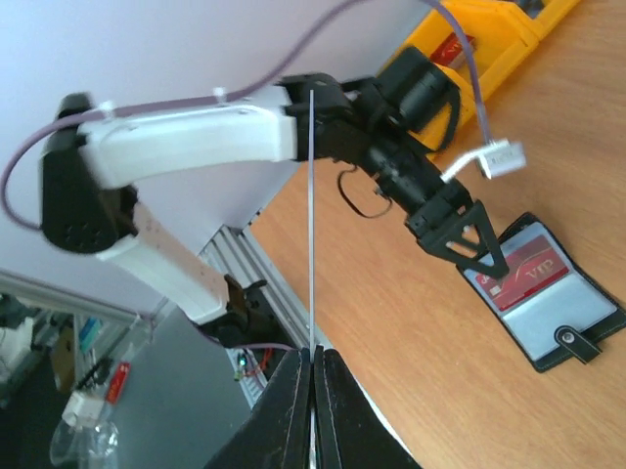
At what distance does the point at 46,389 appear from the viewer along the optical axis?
2691mm

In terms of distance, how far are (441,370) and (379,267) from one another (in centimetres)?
17.5

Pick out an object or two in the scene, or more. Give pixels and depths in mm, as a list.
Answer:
- red card [525, 275]: 438 mm
- card holder [587, 305]: 397 mm

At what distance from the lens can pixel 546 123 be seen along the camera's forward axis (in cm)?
51.7

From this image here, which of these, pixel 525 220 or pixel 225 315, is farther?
pixel 225 315

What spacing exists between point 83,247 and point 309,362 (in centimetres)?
35.6

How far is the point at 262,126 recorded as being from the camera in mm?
341

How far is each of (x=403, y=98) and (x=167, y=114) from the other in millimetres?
217

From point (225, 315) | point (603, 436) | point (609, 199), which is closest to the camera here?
point (603, 436)

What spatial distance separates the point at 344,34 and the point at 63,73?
52.0 centimetres

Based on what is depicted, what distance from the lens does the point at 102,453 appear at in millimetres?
775

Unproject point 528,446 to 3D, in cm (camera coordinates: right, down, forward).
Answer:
(22.0, 21.6, 38.3)

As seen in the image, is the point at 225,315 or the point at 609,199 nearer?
the point at 609,199

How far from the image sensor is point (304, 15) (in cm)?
72.8

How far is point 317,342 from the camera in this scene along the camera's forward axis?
59.4 centimetres

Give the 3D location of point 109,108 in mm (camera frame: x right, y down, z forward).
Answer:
(-175, -107, 332)

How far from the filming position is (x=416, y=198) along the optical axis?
0.39 m

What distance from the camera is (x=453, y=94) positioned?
1.200 ft
